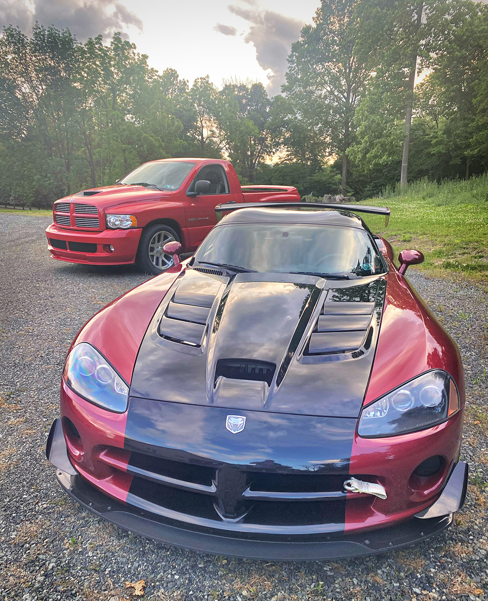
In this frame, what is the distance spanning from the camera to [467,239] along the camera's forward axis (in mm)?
8711

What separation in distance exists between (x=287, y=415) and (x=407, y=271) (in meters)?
6.36

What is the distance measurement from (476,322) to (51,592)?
4.59m

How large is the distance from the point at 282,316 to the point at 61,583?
4.99 feet

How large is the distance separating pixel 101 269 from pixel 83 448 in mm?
5980

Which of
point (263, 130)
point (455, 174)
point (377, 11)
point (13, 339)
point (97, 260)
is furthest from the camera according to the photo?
point (263, 130)

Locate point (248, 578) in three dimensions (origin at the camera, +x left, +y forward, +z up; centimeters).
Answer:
(-2, 166, -112)

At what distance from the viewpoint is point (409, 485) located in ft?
5.25

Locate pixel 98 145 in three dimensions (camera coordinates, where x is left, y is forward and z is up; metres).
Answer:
(14.45, 41.19, 15.43)

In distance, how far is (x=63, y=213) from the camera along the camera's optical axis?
6.58 meters

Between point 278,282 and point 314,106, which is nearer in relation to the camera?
point 278,282

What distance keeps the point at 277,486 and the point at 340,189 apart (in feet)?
133

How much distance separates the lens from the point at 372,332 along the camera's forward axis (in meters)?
2.10

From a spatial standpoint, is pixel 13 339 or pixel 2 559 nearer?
pixel 2 559

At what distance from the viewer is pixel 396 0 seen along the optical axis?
23.6m

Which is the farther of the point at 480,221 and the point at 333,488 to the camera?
the point at 480,221

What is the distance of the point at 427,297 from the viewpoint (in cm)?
559

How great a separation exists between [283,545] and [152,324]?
125 cm

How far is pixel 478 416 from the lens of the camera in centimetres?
281

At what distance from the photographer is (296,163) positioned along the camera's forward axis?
151 ft

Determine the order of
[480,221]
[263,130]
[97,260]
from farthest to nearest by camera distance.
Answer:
[263,130], [480,221], [97,260]

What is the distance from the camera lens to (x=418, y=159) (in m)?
36.4

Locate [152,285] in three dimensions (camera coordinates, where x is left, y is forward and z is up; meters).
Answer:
(0.63, 2.85, 0.10)
